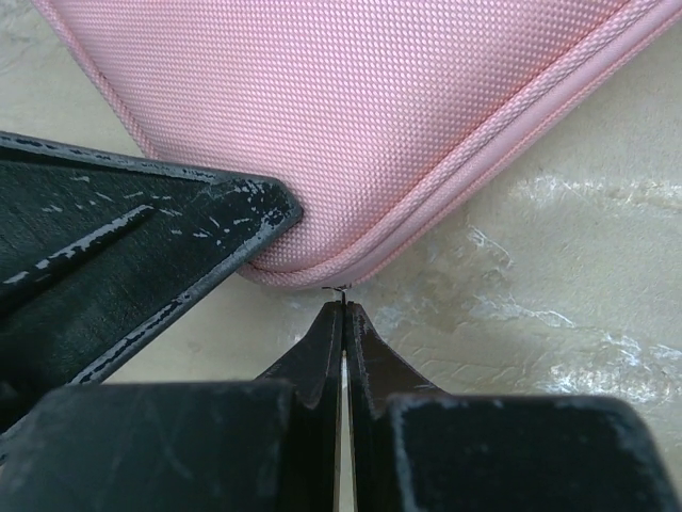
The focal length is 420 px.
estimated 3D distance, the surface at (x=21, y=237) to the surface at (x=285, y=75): 7.1 centimeters
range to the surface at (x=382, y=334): 20.8 centimeters
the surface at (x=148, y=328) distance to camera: 9.2 centimeters
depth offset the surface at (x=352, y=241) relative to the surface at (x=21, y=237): 3.2 centimeters
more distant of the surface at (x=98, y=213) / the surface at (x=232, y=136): The surface at (x=232, y=136)
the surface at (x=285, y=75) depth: 10.9 centimeters
